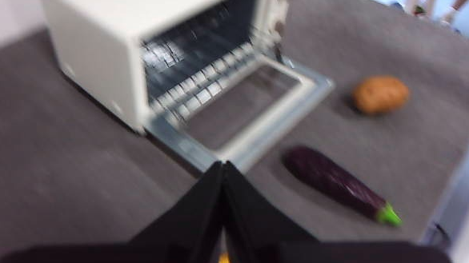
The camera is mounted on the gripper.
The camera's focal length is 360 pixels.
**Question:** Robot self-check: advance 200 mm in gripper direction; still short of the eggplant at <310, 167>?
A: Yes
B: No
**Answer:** A: Yes

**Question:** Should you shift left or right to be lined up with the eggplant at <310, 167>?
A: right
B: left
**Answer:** A: right

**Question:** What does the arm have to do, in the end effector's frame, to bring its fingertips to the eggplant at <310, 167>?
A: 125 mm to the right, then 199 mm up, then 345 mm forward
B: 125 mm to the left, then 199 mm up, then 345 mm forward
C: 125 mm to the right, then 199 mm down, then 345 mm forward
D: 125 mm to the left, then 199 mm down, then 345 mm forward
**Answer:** C: 125 mm to the right, then 199 mm down, then 345 mm forward

